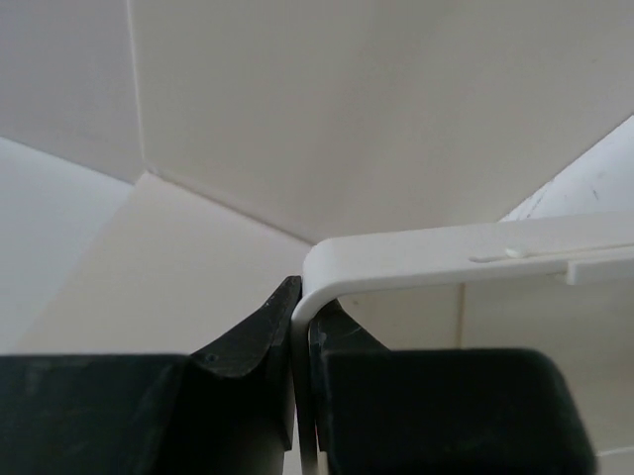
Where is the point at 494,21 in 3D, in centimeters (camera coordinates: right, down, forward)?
(16.1, -20.4, 35.3)

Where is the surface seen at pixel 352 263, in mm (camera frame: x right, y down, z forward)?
(10, 6, 117)

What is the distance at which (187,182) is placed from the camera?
67.4 centimetres

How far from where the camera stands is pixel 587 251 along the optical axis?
0.361 feet

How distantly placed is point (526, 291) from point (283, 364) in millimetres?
139

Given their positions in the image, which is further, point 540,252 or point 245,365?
point 540,252

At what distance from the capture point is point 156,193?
0.667m

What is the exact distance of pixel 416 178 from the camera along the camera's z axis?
0.533 m

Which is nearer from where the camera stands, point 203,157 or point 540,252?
point 540,252

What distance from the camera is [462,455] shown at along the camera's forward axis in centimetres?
2.8

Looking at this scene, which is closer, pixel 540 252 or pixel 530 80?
pixel 540 252

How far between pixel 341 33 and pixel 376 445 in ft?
1.429

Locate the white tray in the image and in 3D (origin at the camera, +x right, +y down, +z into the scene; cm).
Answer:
[446, 259], at (3.7, 0.5, 11.3)

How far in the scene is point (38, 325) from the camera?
0.508m

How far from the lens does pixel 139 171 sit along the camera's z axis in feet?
2.279

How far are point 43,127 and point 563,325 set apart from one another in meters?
0.805

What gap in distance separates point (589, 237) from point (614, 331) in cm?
9.5

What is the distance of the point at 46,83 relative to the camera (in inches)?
23.15
